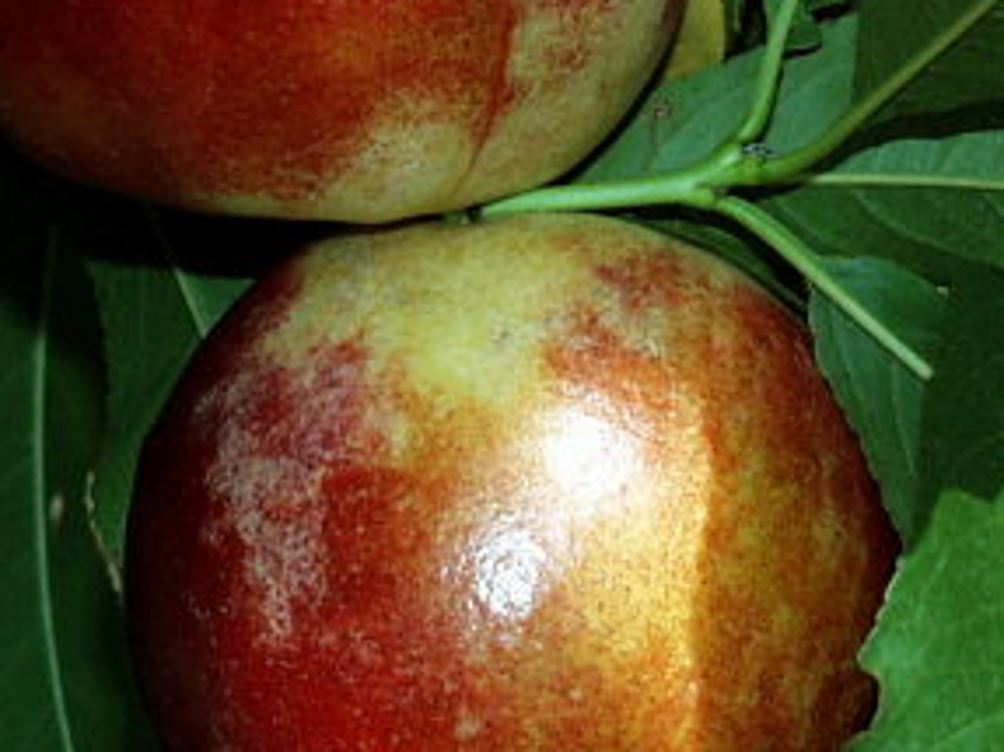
Please report the distance between the lens and the leaf stem at (x=820, y=278).
(1) 49.4 cm
(2) 25.8 cm
(3) 13.4 cm
2
If you stretched a string from the green leaf at (x=54, y=624) straight to the leaf stem at (x=820, y=278), how long would it be?
(1) 15.7 cm
(2) 10.4 cm
2
Depth estimate for the green leaf at (x=54, y=624), please.
(1) 66.4 cm
(2) 32.2 cm
2
